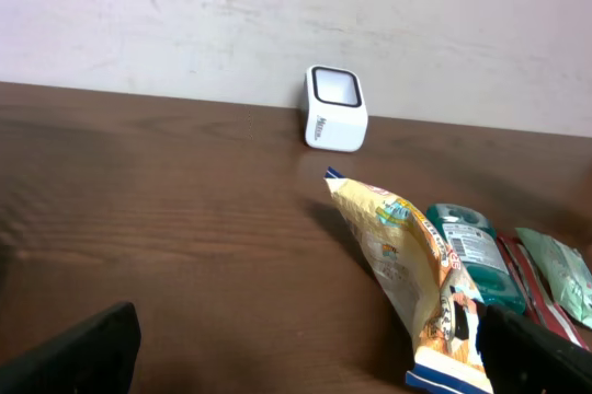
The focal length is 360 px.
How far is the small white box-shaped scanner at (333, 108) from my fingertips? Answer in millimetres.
434 mm
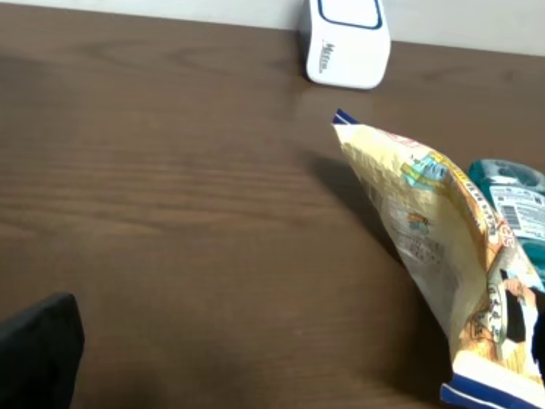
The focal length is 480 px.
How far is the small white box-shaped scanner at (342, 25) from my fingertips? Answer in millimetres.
440 mm
